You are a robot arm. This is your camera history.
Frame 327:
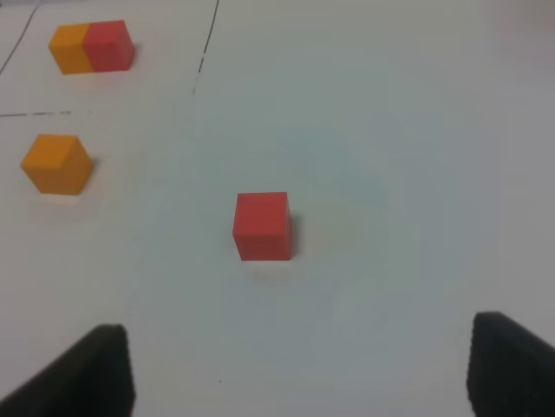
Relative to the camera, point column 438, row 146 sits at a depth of 0.478m.
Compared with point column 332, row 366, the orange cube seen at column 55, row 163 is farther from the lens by 0.107m.
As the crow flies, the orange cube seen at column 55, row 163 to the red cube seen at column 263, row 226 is 0.206m.
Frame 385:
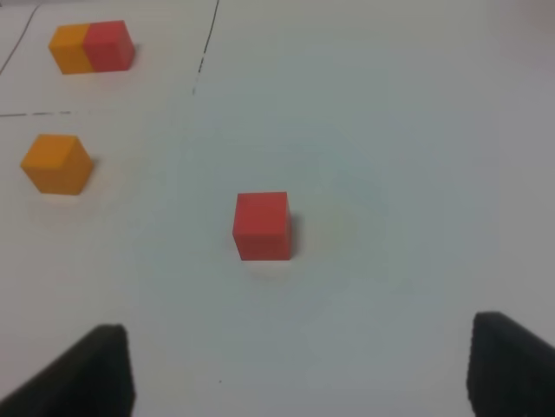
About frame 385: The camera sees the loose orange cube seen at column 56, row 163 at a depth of 0.468m.
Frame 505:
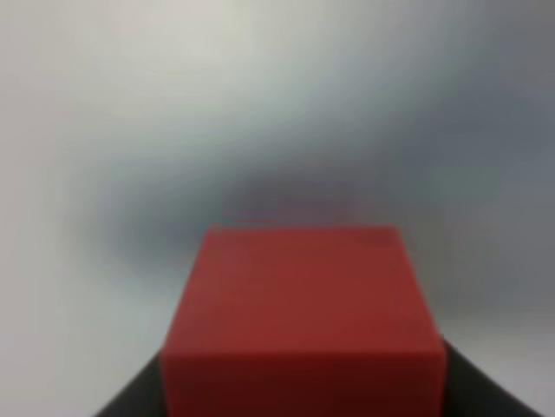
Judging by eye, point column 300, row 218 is 0.122m from the camera.
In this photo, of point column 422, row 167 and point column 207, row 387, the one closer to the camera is point column 207, row 387.
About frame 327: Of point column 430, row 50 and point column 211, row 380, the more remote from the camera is point column 430, row 50.
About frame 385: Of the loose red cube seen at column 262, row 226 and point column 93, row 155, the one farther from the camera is point column 93, row 155.
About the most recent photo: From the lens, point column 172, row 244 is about 0.125m away.
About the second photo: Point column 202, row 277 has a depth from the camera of 0.419m.
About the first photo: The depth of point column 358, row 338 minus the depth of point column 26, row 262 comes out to -0.078m.
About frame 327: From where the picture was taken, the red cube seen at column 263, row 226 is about 0.394m away.
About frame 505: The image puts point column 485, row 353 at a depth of 0.110m.
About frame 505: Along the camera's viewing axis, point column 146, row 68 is 0.106m out.
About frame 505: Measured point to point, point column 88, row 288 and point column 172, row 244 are 0.026m apart.
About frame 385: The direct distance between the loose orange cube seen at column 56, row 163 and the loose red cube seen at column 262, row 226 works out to 0.205m.
